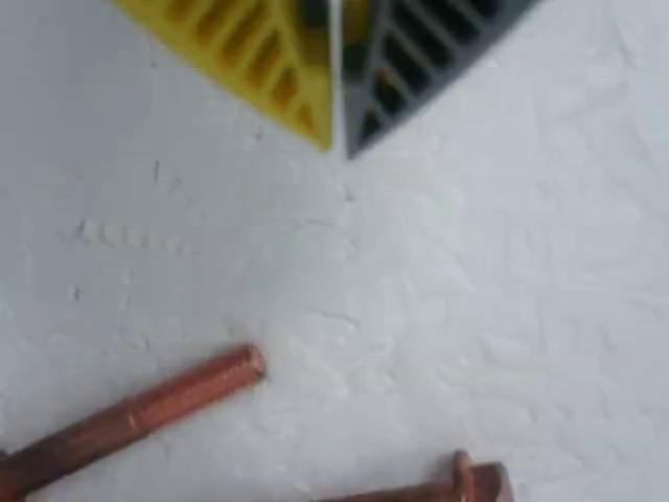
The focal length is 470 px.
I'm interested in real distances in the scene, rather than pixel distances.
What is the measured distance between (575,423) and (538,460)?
2.0cm

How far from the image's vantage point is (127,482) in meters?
0.186

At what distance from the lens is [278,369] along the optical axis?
0.193 meters

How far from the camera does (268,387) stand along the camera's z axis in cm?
19.2

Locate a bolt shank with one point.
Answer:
(137,413)

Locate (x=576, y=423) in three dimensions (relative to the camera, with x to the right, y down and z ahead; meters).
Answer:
(0.092, 0.066, 0.181)

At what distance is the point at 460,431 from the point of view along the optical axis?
0.600 feet

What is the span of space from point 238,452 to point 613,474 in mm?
142

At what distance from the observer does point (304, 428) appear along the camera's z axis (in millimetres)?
187

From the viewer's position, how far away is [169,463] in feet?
0.614

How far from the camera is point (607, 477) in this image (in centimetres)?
17.6

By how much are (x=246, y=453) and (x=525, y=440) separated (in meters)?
0.108

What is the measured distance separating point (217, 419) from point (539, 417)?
0.126 meters

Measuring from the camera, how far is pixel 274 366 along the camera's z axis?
19.3 centimetres

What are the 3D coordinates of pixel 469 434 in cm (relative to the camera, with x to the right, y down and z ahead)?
(5.2, 7.1, 18.2)
